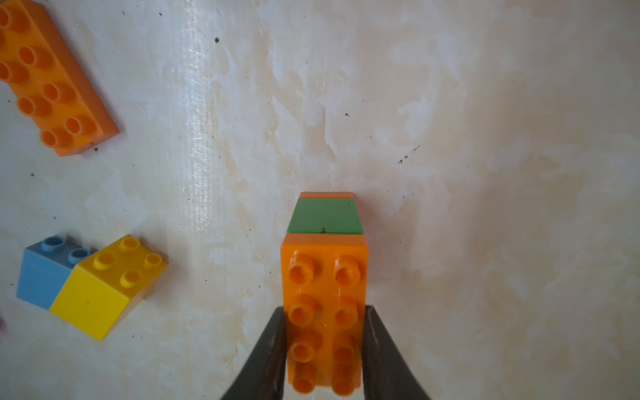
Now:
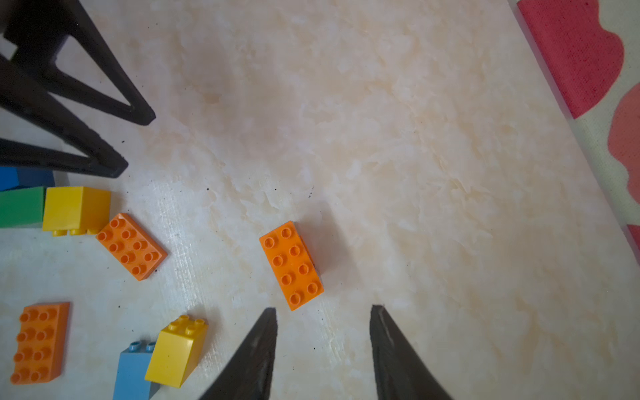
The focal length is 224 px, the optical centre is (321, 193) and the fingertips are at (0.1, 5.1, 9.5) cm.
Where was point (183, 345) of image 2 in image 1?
[114, 297]
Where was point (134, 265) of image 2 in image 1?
[47, 128]
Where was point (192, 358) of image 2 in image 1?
[126, 310]
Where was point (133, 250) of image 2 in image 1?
[45, 97]
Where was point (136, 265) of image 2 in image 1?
[51, 129]
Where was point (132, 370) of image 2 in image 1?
[42, 277]
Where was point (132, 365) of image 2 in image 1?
[43, 272]
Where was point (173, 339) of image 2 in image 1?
[98, 285]
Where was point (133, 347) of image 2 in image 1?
[47, 247]
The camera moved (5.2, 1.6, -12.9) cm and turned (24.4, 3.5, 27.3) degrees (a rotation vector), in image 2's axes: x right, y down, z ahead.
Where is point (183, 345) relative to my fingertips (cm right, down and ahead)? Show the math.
Same point in image 1: (114, 297)
Lens distortion: small
With the camera's turn undone = (114, 297) rotated by (-24.4, -3.5, -27.3) degrees = (105, 643)
Disparity in y = 643 - 345 = 298 px
Pixels from centre = 643 - 193 = 450 px
Depth = (focal length · move down - pixels from centre · move ahead) / disparity = (224 · 1.6 - 450 · (-12.9)) / 298 = (358.4 - (-5805)) / 298 = 6163.4 / 298 = 20.7 cm
Right of the camera ≈ -12.8 cm
Down from the camera ≈ 13.1 cm
Offset = (right, down, depth) - fingertips = (-12.8, 13.1, 20.7) - (0.1, 5.1, 9.5) = (-12.9, 8.0, 11.2) cm
Is that point where the fingertips would close? no
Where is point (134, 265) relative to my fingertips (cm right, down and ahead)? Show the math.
Same point in image 1: (47, 128)
Lens distortion: small
With the camera's turn undone = (47, 128) rotated by (-24.4, -3.5, -27.3) degrees = (4, 383)
Disparity in x = 4 - 134 = -130 px
Pixels from centre = 4 - 321 = -317 px
Depth = (focal length · move right - pixels from centre · move ahead) / disparity = (224 · 5.2 - (-317) · (-12.9)) / (-130) = (1164.8 - 4089.3) / (-130) = -2924.5 / (-130) = 22.5 cm
Right of the camera ≈ -18.8 cm
Down from the camera ≈ 6.8 cm
Offset = (right, down, depth) - fingertips = (-18.8, 6.8, 22.5) - (0.1, 5.1, 9.5) = (-18.9, 1.7, 13.0) cm
Is that point where the fingertips would close? no
